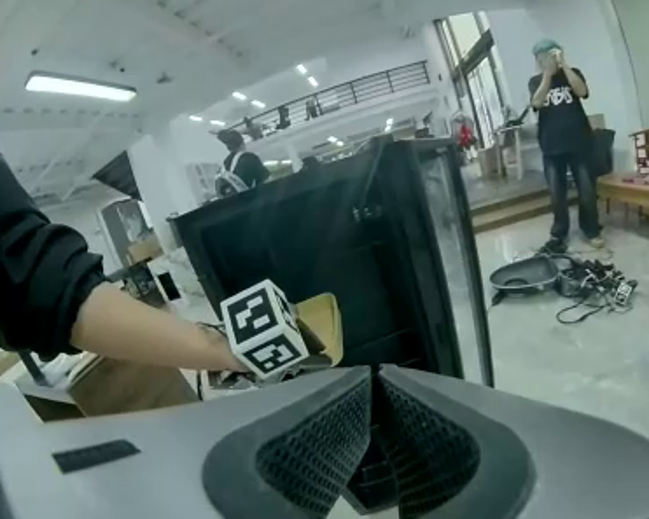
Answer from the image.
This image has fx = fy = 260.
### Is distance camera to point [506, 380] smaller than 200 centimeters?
Yes.

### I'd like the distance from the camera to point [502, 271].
153 centimeters.

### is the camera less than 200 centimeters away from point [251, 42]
No.

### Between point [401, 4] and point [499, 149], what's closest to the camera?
Point [401, 4].

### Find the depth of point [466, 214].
64 centimeters.

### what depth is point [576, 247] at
150 centimeters.

